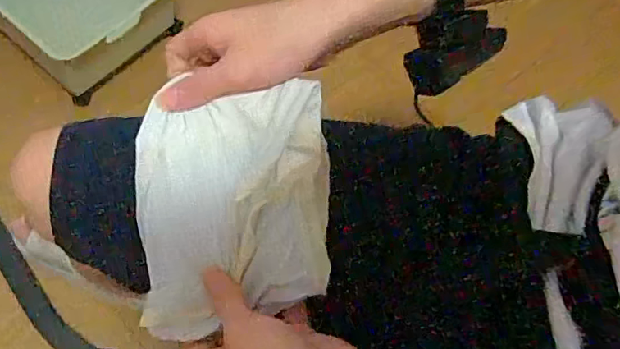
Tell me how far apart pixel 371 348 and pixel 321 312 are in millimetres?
38

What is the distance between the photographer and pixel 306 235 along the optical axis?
34.6cm

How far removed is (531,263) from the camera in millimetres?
353

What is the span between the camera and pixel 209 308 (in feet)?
1.101

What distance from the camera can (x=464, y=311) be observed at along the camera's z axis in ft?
1.135

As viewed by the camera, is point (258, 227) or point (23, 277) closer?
point (258, 227)

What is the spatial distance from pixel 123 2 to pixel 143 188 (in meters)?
0.897

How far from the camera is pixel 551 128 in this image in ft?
1.385

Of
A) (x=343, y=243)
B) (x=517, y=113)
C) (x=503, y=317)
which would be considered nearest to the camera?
(x=503, y=317)

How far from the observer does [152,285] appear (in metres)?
0.342

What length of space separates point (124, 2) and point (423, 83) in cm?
89.8

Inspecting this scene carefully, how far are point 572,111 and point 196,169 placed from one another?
0.276 m

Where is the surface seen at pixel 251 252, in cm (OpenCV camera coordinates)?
(-3.8, 5.0, 34.1)

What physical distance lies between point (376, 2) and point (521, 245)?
0.581 ft

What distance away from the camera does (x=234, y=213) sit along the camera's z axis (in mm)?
348

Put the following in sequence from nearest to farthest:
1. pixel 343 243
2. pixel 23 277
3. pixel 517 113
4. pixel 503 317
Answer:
1. pixel 503 317
2. pixel 343 243
3. pixel 517 113
4. pixel 23 277

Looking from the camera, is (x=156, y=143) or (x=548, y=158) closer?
(x=156, y=143)

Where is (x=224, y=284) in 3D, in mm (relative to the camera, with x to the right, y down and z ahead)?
(-55, 71, 338)

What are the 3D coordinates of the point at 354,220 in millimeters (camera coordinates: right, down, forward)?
(30, 33, 391)

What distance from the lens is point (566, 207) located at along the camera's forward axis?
369 millimetres

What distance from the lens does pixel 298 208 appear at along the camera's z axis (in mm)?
350

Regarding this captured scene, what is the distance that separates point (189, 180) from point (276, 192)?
0.059 metres

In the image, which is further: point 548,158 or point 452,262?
point 548,158
